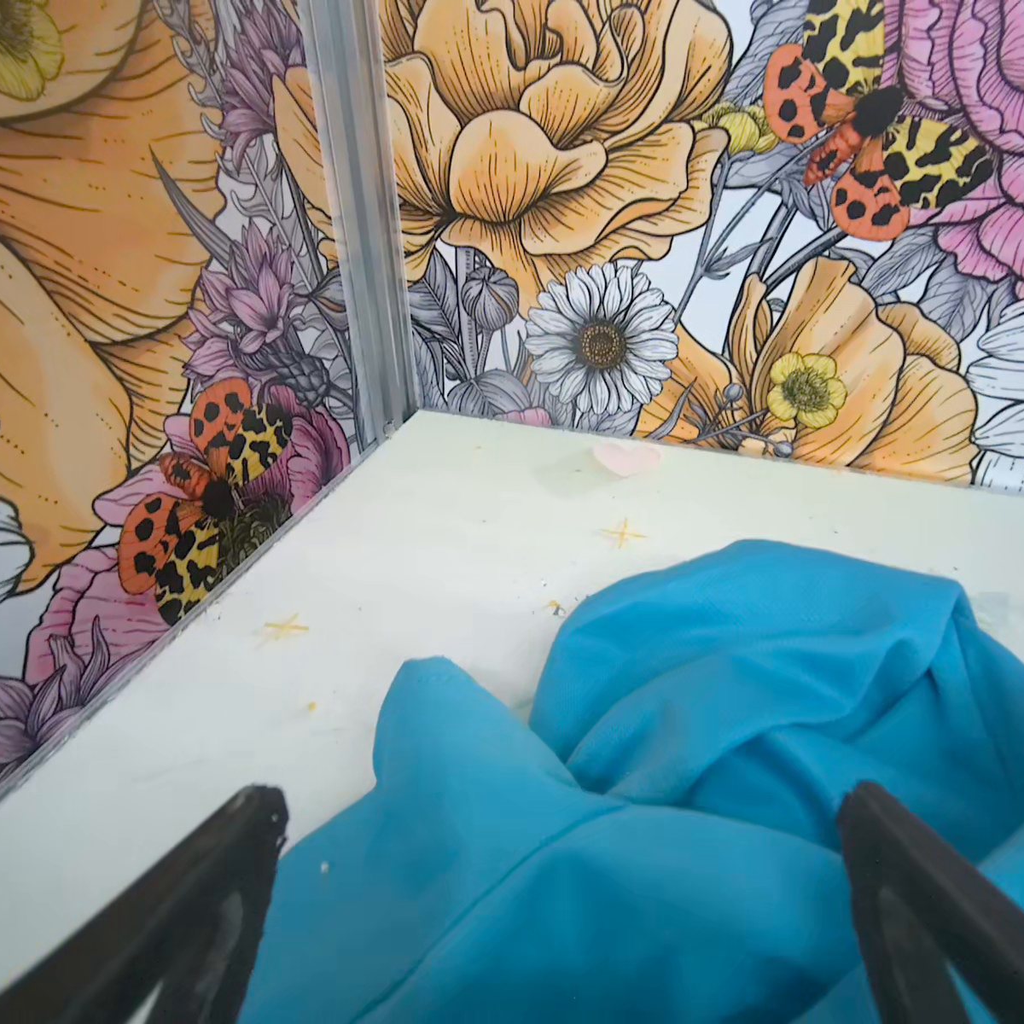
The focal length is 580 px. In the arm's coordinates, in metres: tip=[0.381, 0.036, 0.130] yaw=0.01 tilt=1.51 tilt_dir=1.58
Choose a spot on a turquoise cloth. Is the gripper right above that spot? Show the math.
Turquoise cloth: at (596, 865)
Where the gripper would land: (549, 999)
Offset right in the picture ≈ 0.010 m
Offset up in the picture ≈ 0.019 m
Picture right, in the arm's axes = (cos(yaw), sin(yaw)) = (cos(0.01), sin(0.01)) = (1.000, 0.010)
Picture up, in the arm's axes = (-sin(yaw), cos(yaw)) = (-0.010, 1.000)
Move = offset right · picture right + offset up · picture up = 0.010 · (1.000, 0.010) + 0.019 · (-0.010, 1.000) = (0.010, 0.019) m
Target = tip + move = (0.381, 0.036) + (0.010, 0.019) = (0.391, 0.055) m
Length of the move = √(0.010² + 0.019²) = 0.021 m
Lined up (within 0.02 m)? 0.021 ≥ 0.02, so no
